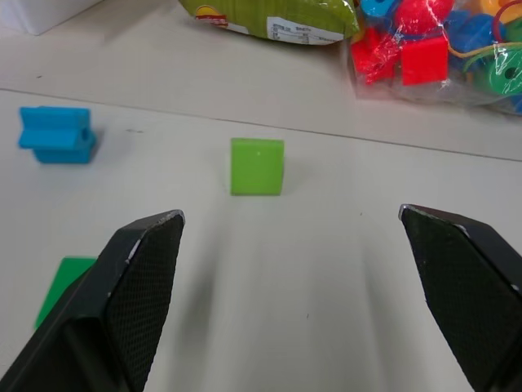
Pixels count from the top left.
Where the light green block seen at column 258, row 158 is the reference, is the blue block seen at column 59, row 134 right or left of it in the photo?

Left.

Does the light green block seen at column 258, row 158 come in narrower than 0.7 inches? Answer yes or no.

No.

